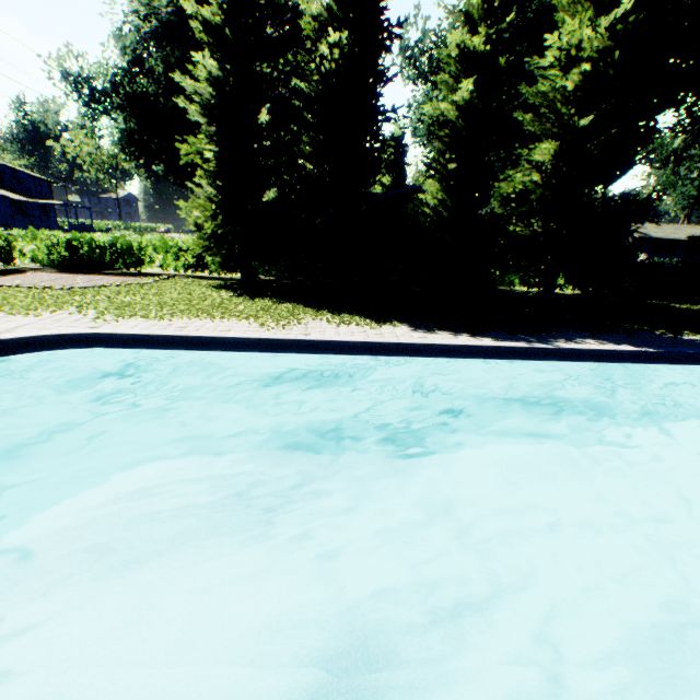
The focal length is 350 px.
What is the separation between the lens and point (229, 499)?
277 inches

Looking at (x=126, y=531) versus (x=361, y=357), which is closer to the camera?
(x=126, y=531)

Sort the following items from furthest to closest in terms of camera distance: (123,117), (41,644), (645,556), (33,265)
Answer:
(123,117), (33,265), (645,556), (41,644)

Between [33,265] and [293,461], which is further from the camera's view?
[33,265]

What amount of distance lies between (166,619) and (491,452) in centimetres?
715

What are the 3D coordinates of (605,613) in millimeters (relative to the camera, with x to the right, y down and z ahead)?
(3591, 3699, 4922)

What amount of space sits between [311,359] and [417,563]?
479 centimetres

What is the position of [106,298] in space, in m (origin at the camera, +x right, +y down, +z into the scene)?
(-8.14, -1.74, 11.70)

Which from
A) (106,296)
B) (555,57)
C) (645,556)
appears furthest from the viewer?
(555,57)

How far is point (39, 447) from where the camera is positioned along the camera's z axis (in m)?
8.10

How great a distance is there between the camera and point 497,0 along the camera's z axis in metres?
13.2

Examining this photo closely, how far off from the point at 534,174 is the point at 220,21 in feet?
44.5

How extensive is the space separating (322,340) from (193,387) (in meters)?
3.38

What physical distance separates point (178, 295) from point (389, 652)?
1181 centimetres

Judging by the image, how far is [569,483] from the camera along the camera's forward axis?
7.46 meters

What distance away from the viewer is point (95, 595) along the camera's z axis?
5.16 meters

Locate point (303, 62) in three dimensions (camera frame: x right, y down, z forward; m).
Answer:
(-1.70, -10.50, 12.80)

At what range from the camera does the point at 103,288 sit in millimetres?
13219

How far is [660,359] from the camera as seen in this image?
9.24 m

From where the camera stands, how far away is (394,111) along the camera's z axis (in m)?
13.6

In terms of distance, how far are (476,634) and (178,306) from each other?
10565 millimetres

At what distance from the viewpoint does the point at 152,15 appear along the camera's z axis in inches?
858

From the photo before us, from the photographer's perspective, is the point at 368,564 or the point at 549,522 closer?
the point at 368,564
